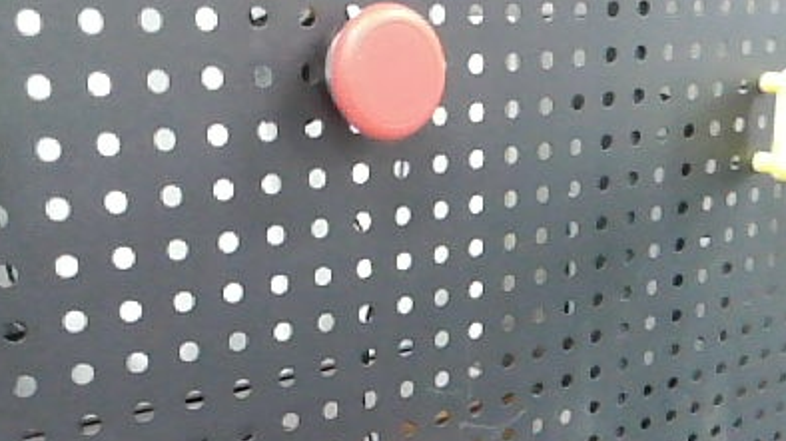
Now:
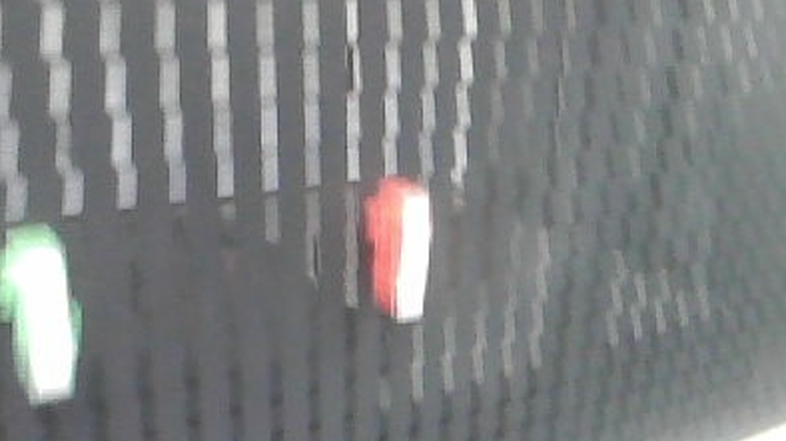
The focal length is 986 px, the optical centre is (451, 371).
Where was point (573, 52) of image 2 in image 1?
[575, 295]
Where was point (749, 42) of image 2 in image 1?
[745, 259]
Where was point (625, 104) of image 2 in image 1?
[630, 332]
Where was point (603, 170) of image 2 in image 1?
[614, 395]
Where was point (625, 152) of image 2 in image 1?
[634, 375]
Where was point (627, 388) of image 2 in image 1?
out of view
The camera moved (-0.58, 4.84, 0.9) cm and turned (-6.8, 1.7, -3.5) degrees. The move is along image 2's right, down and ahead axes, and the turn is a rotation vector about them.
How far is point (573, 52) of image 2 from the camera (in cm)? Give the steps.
Same point in image 1: (575, 295)
Lens distortion: small
With the camera's turn undone = (575, 295) rotated by (6.8, -1.7, 3.5) degrees = (555, 183)
Disparity in y = 183 - 52 = 131 px
Pixels from centre = 183 - 371 = -188 px
Depth = (focal length * move down - pixels from centre * move ahead) / disparity = (986 * 4.84 - (-188) * 0.9) / 131 = (4772.24 - (-169.2)) / 131 = 4941.44 / 131 = 37.7 cm
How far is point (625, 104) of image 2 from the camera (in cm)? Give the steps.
Same point in image 1: (630, 332)
Lens distortion: small
With the camera's turn undone = (630, 332) rotated by (6.8, -1.7, 3.5) degrees = (607, 224)
Disparity in y = 224 - 104 = 120 px
Pixels from centre = 224 - 371 = -147 px
Depth = (focal length * move down - pixels from centre * move ahead) / disparity = (986 * 4.84 - (-147) * 0.9) / 120 = (4772.24 - (-132.3)) / 120 = 4904.54 / 120 = 40.9 cm
